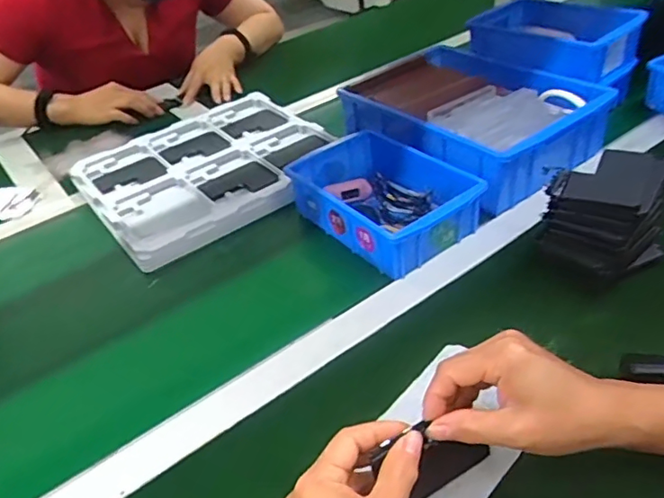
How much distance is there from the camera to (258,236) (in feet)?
2.275

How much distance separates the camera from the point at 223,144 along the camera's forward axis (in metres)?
0.834

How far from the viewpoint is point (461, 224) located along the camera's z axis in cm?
60.9

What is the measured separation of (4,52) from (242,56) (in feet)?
1.358

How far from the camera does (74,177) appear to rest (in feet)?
2.648

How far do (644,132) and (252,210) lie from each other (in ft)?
1.834

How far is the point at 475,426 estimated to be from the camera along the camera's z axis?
35.5 centimetres

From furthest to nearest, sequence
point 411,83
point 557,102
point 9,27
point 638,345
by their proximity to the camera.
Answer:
point 9,27 > point 411,83 > point 557,102 > point 638,345

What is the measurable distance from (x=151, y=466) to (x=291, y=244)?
13.22 inches

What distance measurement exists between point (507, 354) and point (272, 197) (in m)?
0.429

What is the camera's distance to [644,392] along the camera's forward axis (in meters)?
0.357

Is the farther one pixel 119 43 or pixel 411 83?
pixel 119 43

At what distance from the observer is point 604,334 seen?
0.525m

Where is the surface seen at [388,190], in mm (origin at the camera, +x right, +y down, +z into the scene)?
(69, -72, 694)

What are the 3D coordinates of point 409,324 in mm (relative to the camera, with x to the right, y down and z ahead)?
(74, 71, 538)

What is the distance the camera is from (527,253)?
56.5cm

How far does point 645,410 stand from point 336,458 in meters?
0.190

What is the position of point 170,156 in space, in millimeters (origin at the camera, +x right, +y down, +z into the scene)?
(-234, -134, 821)

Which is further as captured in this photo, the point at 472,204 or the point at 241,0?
the point at 241,0

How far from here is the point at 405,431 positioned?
36.4cm

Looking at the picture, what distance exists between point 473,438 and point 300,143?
0.579m

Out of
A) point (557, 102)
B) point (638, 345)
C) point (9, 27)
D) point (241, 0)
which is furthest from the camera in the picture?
point (241, 0)
